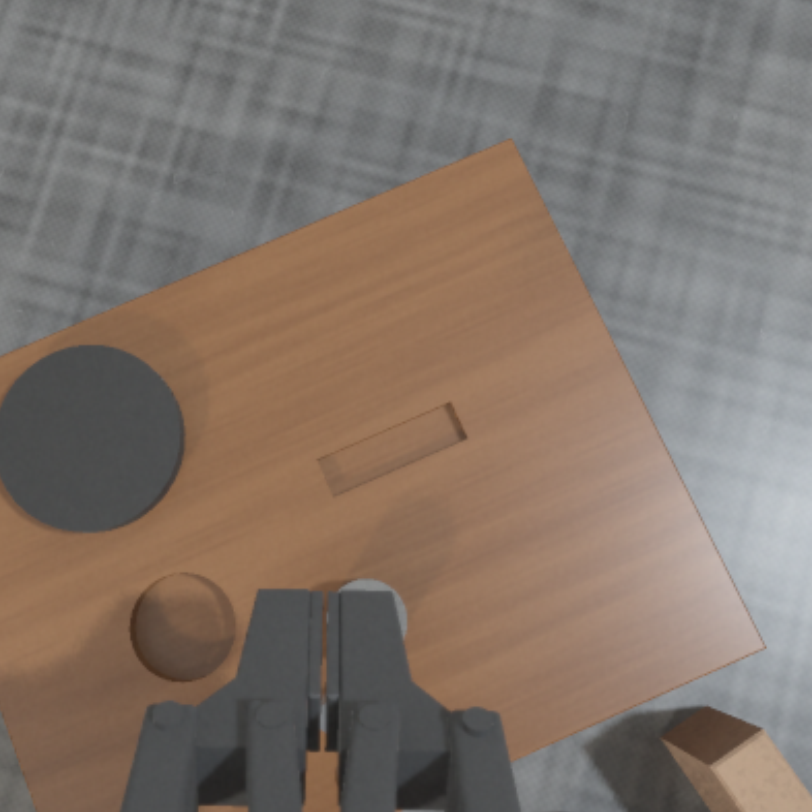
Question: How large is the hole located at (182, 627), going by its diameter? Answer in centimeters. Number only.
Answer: 2.6

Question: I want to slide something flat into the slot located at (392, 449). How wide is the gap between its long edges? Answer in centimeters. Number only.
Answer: 1.0

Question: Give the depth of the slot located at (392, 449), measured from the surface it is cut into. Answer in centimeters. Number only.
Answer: 0.3

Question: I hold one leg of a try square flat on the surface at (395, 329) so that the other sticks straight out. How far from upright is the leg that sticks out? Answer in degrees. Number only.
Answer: 0

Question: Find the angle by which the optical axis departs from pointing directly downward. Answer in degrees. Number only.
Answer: 10

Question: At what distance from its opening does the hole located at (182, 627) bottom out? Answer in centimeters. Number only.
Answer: 0.6

